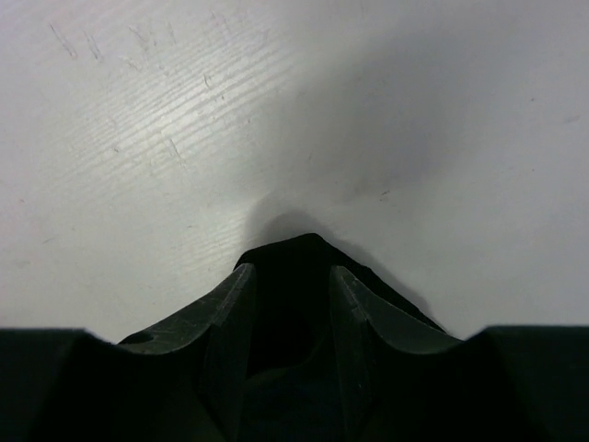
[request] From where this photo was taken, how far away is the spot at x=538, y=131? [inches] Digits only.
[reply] 6
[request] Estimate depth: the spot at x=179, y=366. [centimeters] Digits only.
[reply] 6
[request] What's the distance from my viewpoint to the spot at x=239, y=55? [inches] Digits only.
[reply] 6
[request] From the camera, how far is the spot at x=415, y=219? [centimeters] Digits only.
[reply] 18
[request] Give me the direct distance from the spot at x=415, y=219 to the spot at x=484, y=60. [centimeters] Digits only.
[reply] 8
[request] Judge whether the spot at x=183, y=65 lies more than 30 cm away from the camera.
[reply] No
